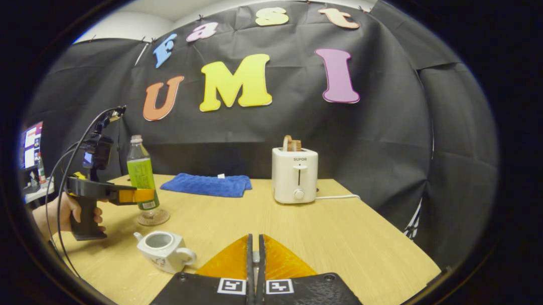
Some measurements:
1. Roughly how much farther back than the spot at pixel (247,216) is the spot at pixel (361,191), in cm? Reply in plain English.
Estimated 27.2 cm.
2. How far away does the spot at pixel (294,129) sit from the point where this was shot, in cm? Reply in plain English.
Somewhere near 67.6 cm.
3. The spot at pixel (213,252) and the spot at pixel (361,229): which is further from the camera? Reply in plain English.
The spot at pixel (361,229) is the more distant one.
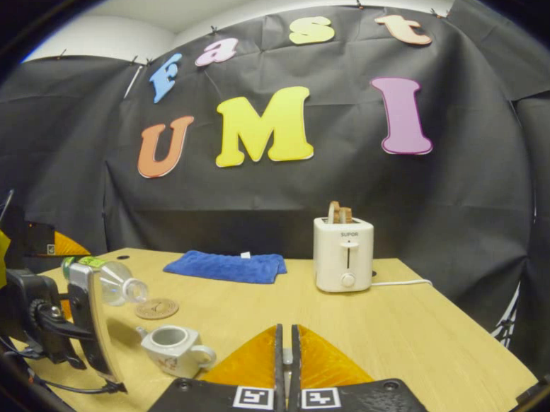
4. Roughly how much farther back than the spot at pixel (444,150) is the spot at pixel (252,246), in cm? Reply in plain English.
Estimated 26.0 cm.
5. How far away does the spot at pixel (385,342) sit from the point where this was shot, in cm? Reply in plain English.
Somewhere near 24.4 cm.
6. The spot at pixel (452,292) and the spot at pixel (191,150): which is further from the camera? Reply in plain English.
The spot at pixel (191,150) is the more distant one.
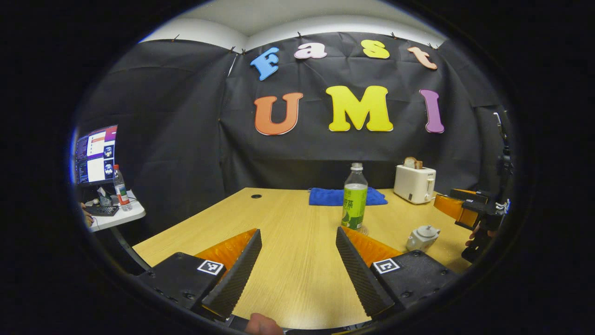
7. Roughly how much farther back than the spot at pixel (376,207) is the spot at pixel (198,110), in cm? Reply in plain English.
Estimated 18.8 cm.
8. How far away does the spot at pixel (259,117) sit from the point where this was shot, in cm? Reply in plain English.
Somewhere near 78.8 cm.
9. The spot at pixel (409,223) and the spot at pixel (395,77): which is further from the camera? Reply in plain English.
The spot at pixel (395,77) is the more distant one.
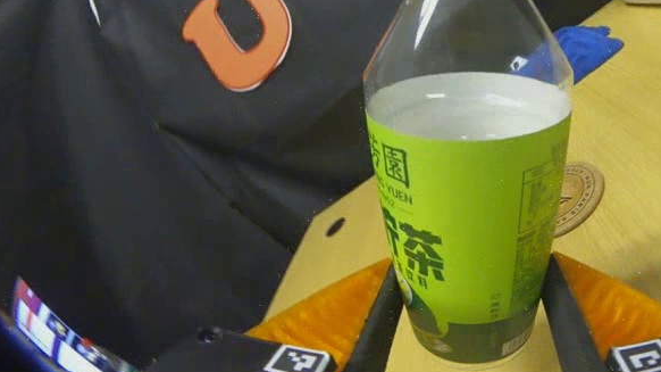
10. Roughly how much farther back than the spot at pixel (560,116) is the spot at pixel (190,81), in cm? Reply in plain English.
Estimated 74.2 cm.
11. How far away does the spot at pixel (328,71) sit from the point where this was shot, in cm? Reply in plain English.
Somewhere near 66.7 cm.
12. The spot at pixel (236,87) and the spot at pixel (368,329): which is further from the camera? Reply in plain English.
The spot at pixel (236,87) is the more distant one.
